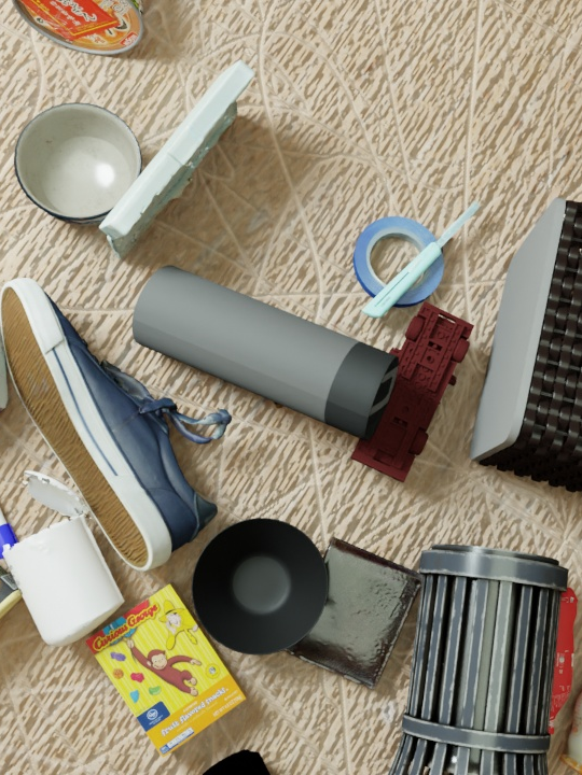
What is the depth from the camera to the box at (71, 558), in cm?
89.6
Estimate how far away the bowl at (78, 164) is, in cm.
95.6
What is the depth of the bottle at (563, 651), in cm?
97.2
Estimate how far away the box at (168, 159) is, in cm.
93.3
